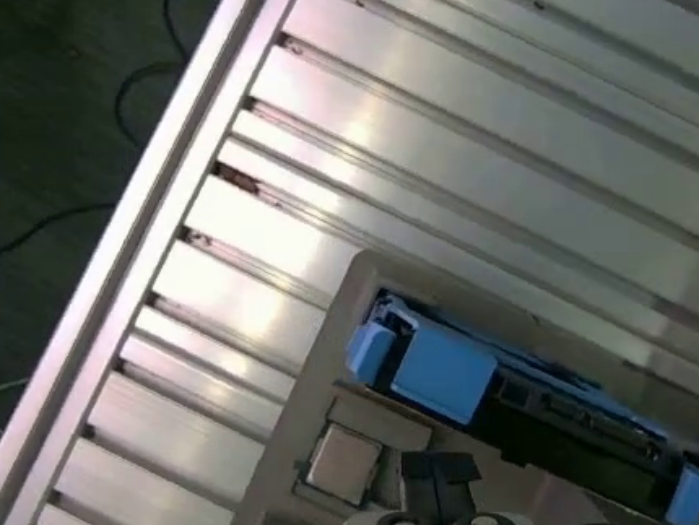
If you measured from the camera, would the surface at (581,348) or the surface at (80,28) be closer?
surface at (581,348)
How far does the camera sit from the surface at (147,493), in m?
0.362
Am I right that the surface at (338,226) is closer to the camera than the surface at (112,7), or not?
Yes.
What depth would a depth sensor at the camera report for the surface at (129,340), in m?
0.362
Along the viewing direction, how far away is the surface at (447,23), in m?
0.352
